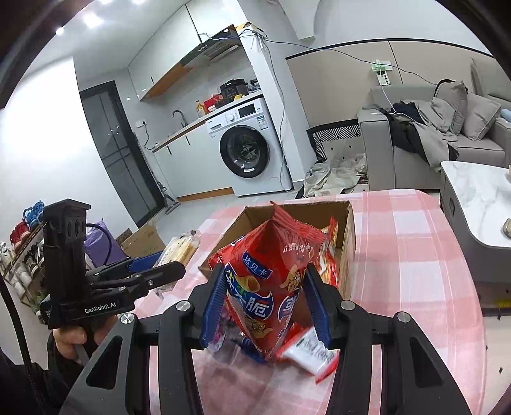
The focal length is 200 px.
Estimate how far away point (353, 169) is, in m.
1.777
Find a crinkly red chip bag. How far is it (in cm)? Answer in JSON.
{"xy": [265, 264], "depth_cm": 9.6}
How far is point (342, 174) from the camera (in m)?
1.759
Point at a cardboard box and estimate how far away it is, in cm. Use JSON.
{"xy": [144, 242], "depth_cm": 153.8}
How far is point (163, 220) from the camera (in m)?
2.718
